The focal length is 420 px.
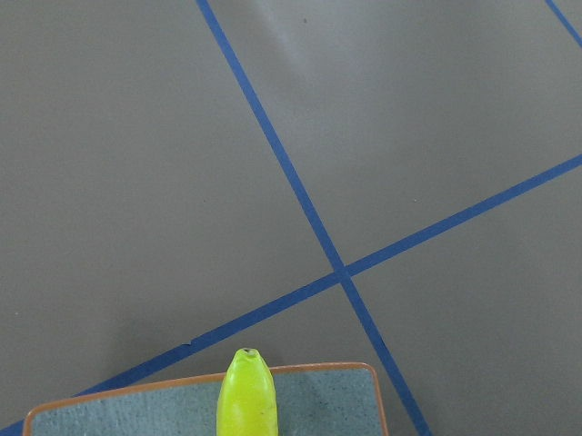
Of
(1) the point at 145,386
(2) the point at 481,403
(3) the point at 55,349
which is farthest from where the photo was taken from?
(2) the point at 481,403

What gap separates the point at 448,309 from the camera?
1.192 ft

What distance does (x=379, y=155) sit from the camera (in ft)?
1.31

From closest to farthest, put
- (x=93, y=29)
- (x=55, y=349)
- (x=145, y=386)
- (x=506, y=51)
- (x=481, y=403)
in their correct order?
(x=145, y=386) → (x=55, y=349) → (x=481, y=403) → (x=93, y=29) → (x=506, y=51)

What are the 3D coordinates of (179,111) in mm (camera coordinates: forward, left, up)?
(378, 100, 97)

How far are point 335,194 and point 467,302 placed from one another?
149mm

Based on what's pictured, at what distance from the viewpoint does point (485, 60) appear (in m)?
0.46

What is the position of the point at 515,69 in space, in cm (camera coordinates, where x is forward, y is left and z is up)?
(46.3, -24.7, 16.6)

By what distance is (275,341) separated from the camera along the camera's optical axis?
33.0cm

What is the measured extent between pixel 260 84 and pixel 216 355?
0.25 meters

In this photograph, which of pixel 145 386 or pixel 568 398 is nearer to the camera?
pixel 145 386

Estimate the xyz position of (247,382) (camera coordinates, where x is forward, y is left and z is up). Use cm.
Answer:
(22.8, 2.3, -8.8)

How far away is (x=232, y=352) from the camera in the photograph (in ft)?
1.06

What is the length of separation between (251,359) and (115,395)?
0.08 meters

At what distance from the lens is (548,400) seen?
35.3 cm

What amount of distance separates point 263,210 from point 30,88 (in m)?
0.23

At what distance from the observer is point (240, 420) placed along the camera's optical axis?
22.4 cm

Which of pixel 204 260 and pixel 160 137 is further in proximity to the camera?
pixel 160 137

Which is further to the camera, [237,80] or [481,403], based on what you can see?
[237,80]

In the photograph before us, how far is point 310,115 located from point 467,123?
0.537 feet

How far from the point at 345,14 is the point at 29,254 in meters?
0.38

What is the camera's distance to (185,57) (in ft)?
1.30

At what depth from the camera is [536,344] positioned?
36.6cm
